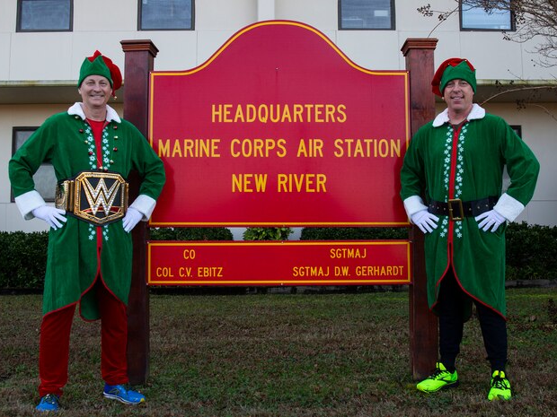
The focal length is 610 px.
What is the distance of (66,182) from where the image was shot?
3.97m

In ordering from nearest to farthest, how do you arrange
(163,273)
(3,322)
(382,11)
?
(163,273), (3,322), (382,11)

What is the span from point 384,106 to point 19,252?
25.9ft

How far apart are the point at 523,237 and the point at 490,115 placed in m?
7.14

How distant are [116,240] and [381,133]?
2.15m

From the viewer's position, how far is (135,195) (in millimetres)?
4580

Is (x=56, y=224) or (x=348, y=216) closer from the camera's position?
(x=56, y=224)

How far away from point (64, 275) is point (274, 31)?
2447 mm

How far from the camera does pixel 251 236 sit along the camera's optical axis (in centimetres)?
1105

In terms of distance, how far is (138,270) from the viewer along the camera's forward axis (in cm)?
458

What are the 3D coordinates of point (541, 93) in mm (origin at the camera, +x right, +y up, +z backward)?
(4851, 2123, -11213)

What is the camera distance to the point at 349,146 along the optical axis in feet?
15.6

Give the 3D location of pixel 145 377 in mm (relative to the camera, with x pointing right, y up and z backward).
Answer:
(-1002, -1285, -4634)

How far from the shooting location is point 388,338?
6.19 m

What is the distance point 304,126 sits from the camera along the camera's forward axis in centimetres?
475

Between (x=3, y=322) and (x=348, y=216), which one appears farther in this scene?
(x=3, y=322)

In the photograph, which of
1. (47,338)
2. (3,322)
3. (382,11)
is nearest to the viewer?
(47,338)

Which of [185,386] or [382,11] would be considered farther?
[382,11]

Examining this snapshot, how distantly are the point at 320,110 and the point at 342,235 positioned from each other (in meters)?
6.55

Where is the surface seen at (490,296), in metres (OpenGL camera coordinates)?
(1.39, -0.58, -3.98)

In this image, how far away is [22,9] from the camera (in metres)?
11.8

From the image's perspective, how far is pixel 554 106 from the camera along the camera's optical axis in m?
11.8

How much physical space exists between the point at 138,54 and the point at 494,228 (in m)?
2.94
